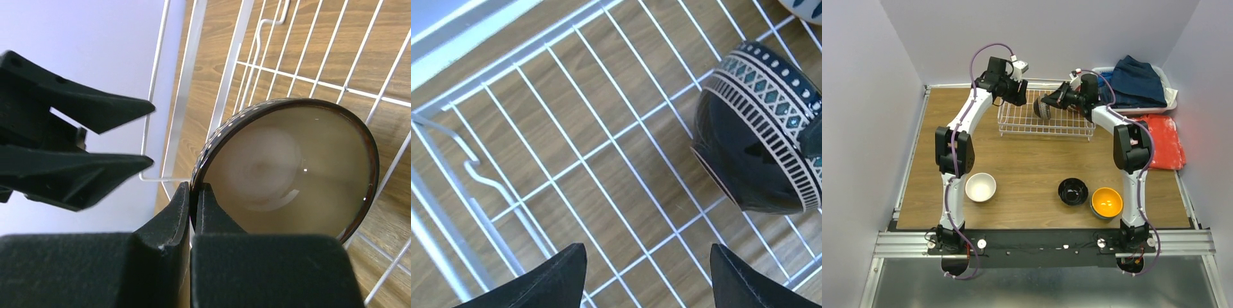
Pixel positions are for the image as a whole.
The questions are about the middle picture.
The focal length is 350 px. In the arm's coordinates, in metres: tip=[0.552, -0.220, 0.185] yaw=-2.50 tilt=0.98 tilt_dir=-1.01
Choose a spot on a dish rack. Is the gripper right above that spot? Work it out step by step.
Dish rack: at (552, 121)
Where the gripper would land: (634, 245)
Offset right in the picture ≈ -0.070 m
Offset up in the picture ≈ 0.107 m
Picture right, in the arm's axes = (cos(yaw), sin(yaw)) = (cos(-2.50), sin(-2.50)) = (-0.801, -0.598)
Picture up, in the arm's axes = (-sin(yaw), cos(yaw)) = (0.598, -0.801)
Move = offset right * picture right + offset up * picture up = -0.070 * (-0.801, -0.598) + 0.107 * (0.598, -0.801) = (0.120, -0.044) m
New position = tip + move = (0.552, -0.220) + (0.120, -0.044) = (0.672, -0.264) m
Length of the move = sqrt(0.120^2 + (-0.044)^2) = 0.128 m
Lined up (within 0.02 m)? 0.128 >= 0.02, so no
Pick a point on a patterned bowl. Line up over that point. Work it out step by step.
Patterned bowl: at (766, 157)
Where the gripper would land: (634, 245)
Offset right in the picture ≈ 0.061 m
Offset up in the picture ≈ 0.045 m
Picture right, in the arm's axes = (cos(yaw), sin(yaw)) = (cos(-2.50), sin(-2.50)) = (-0.801, -0.598)
Picture up, in the arm's axes = (-sin(yaw), cos(yaw)) = (0.598, -0.801)
Move = offset right * picture right + offset up * picture up = 0.061 * (-0.801, -0.598) + 0.045 * (0.598, -0.801) = (-0.022, -0.073) m
New position = tip + move = (0.552, -0.220) + (-0.022, -0.073) = (0.530, -0.293) m
Length of the move = sqrt((-0.022)^2 + (-0.073)^2) = 0.076 m
Lined up to begin with (within 0.02 m)? 0.076 >= 0.02, so no
